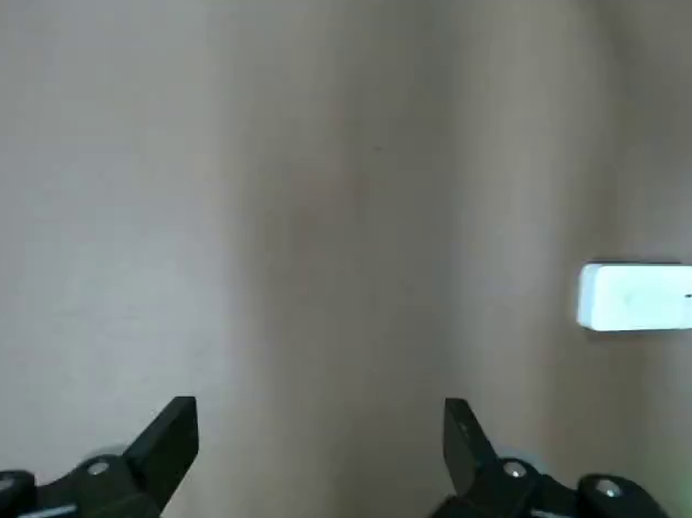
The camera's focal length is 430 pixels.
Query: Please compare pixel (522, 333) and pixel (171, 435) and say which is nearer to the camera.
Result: Pixel (171, 435)
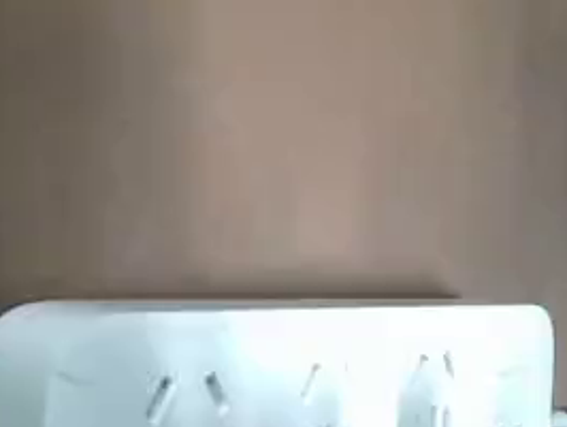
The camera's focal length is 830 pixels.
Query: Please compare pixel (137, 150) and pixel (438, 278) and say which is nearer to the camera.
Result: Pixel (137, 150)
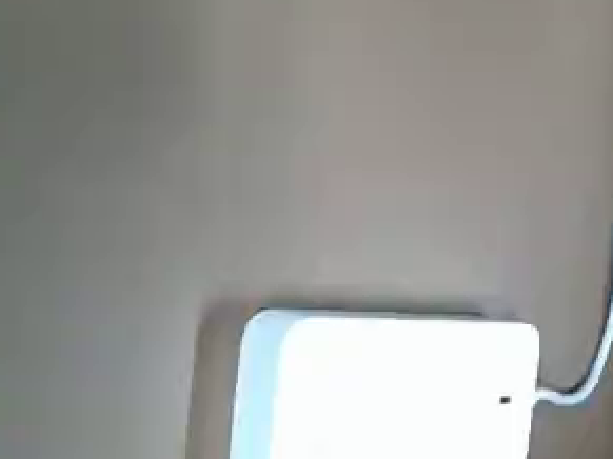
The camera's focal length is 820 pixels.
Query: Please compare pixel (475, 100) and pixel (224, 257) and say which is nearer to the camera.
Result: Pixel (224, 257)
